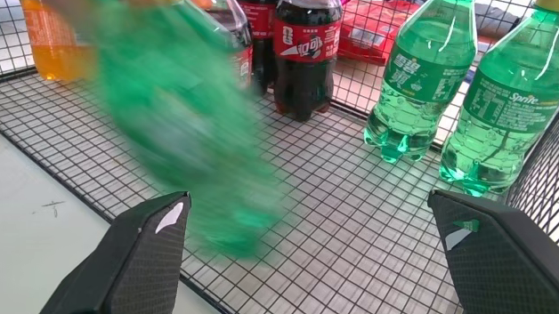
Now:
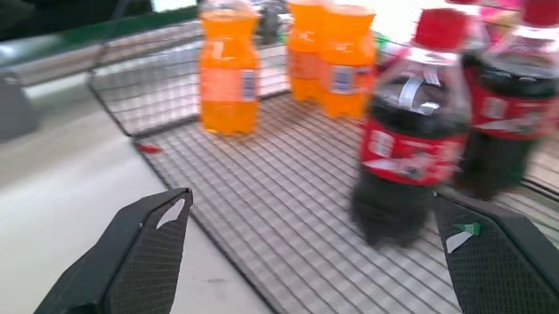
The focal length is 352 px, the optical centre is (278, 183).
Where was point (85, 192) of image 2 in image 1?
out of view
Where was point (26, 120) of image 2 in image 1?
out of view
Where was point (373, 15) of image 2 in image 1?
out of view
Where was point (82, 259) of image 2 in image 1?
on the gripper
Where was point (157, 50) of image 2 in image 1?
out of view
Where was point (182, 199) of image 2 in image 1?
on the gripper
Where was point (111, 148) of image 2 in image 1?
out of view
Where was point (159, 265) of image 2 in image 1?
on the gripper
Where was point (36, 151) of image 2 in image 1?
out of view
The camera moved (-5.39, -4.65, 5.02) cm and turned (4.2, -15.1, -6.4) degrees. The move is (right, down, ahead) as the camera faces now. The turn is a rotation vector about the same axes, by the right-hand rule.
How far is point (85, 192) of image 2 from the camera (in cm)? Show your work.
In image 1: out of view, so can't triangulate
Depth ≈ 30.8 cm
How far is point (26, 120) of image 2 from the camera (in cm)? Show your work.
In image 1: out of view, so can't triangulate
Depth ≈ 38.2 cm
